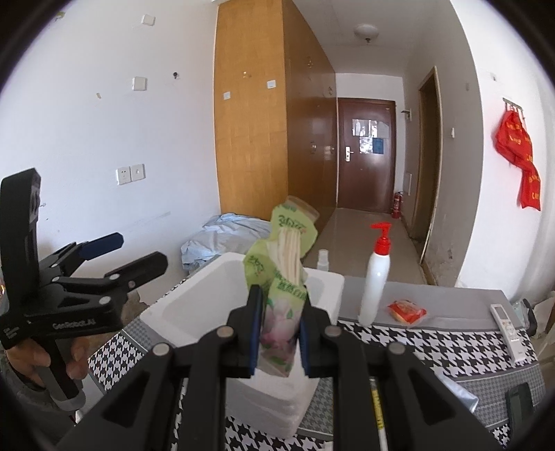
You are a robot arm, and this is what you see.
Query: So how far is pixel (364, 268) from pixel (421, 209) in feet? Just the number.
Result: 4.0
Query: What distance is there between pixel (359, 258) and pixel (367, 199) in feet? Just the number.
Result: 6.0
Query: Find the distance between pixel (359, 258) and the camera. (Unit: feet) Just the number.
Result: 6.8
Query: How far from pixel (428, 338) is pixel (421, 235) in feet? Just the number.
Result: 8.5
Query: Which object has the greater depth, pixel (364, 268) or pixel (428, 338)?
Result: pixel (364, 268)
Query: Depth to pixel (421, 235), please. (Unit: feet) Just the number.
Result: 7.6
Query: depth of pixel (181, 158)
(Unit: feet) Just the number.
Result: 4.0
